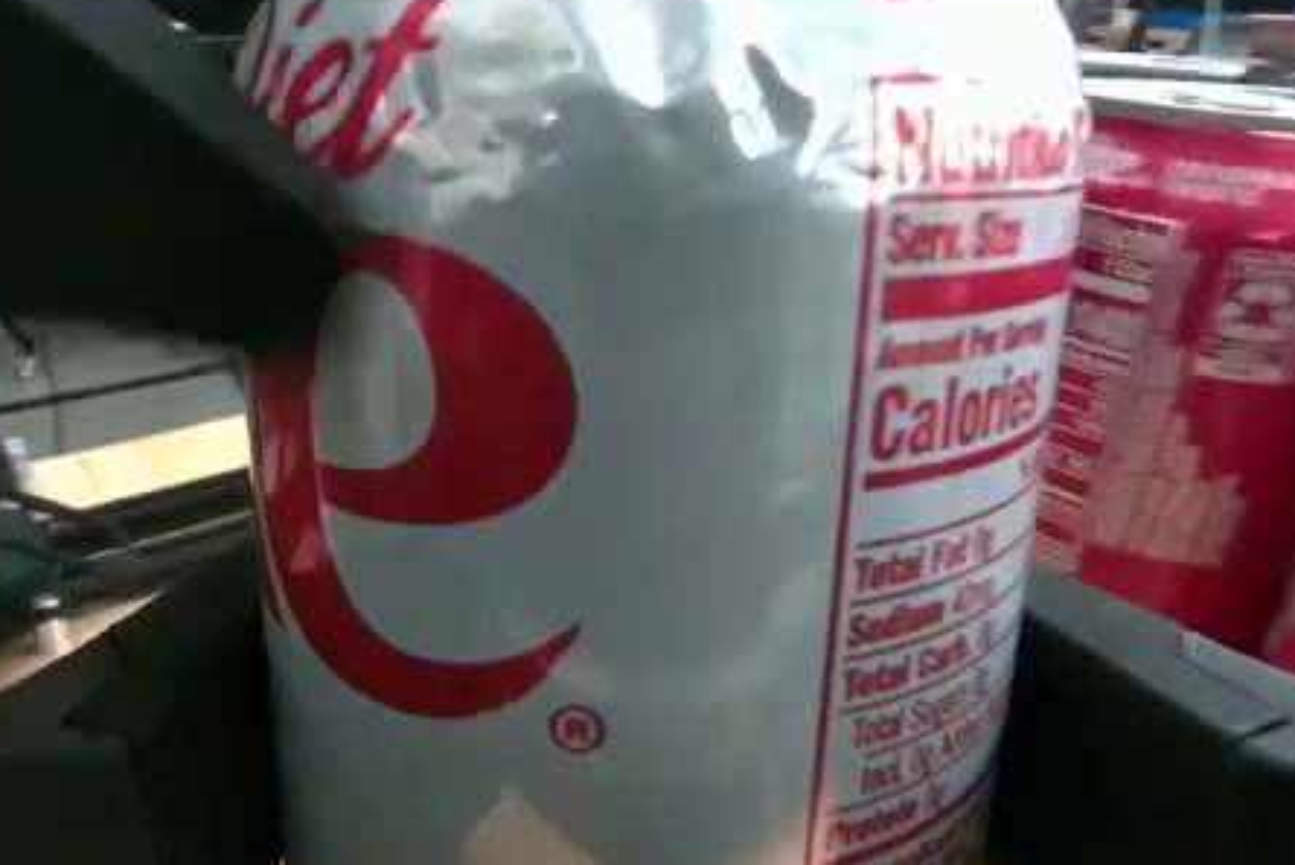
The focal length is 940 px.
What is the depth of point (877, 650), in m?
0.066
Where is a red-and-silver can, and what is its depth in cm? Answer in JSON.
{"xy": [656, 420], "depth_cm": 5.9}
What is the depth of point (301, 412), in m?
0.065
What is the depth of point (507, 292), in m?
0.058
